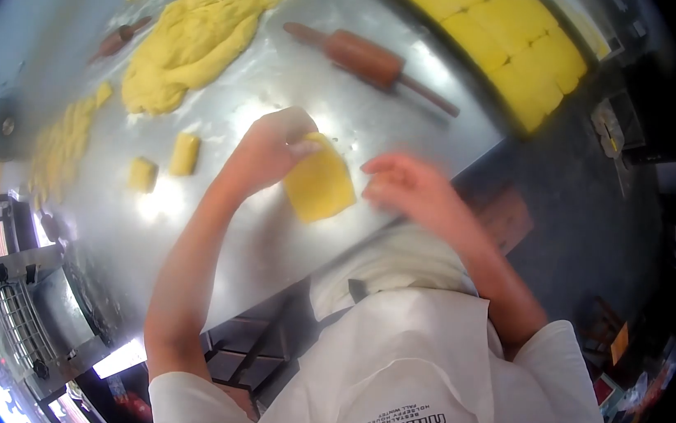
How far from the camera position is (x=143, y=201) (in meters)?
0.443

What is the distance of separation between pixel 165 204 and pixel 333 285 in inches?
15.20

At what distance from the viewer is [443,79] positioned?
0.368 meters

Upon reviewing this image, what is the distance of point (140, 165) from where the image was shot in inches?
17.03

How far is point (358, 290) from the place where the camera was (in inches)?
15.36

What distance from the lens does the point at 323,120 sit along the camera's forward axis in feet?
1.303

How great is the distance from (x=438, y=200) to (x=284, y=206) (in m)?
0.242

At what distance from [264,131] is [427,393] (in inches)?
12.50

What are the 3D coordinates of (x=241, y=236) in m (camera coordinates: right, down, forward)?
(-0.169, 0.044, 0.424)

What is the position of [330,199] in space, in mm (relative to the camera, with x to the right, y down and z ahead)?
(-12, -18, 394)

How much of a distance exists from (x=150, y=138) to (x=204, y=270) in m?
0.364

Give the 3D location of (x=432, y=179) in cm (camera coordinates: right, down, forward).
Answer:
(10.7, -3.5, 27.1)

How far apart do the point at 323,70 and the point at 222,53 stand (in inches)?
7.75

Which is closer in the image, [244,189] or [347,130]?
[244,189]

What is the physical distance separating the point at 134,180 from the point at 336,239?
1.567 feet

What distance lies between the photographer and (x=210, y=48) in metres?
0.352

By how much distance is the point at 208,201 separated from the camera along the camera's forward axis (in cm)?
25.4

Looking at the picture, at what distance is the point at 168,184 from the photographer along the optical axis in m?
0.433

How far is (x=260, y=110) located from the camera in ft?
1.294
